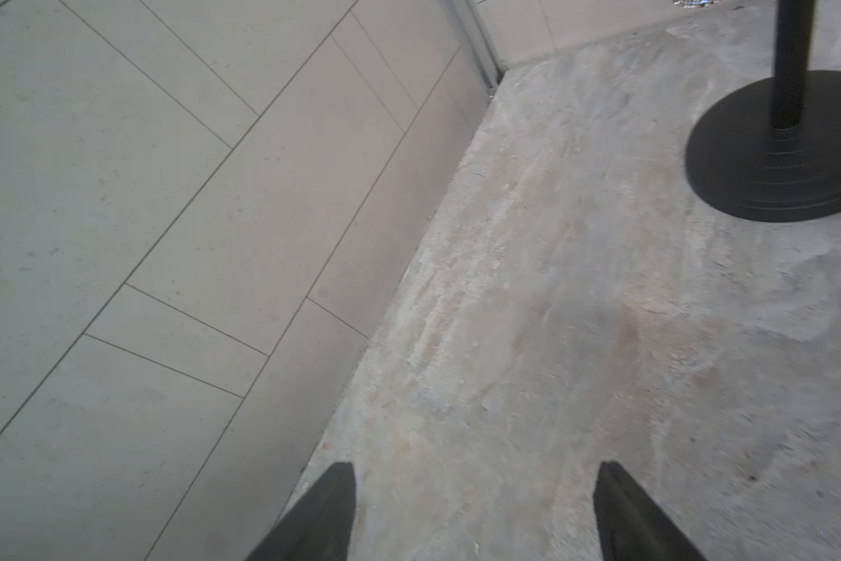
[request] Vertical misalignment, gripper frame, to the microphone stand at pixel <798, 145>: how much and which way?
A: up by 1.4 inches
B: down by 1.4 inches
[reply] A: up by 1.4 inches
[request] how far forward along the gripper's axis is the microphone stand at pixel <798, 145> relative to the finger tips
A: 7.4 inches
B: 12.5 inches
[reply] A: 7.4 inches
[request] Side of the microphone stand at pixel <798, 145> with respect to the end effector: left or right?
A: left
B: right
[reply] B: right
